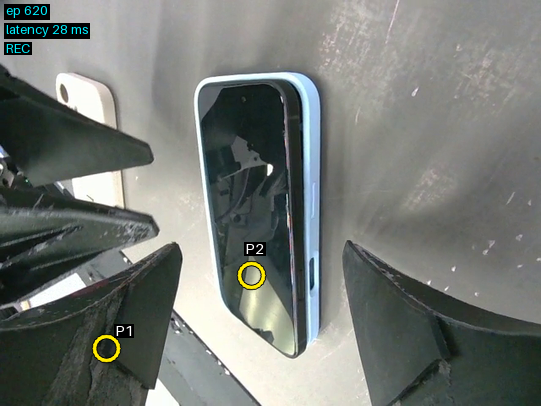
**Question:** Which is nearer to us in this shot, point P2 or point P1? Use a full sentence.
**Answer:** Of point P2 and point P1, nearest the camera position is point P1.

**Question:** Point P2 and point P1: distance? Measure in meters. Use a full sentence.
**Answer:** As the crow flies, point P2 to point P1 is 0.11 m.

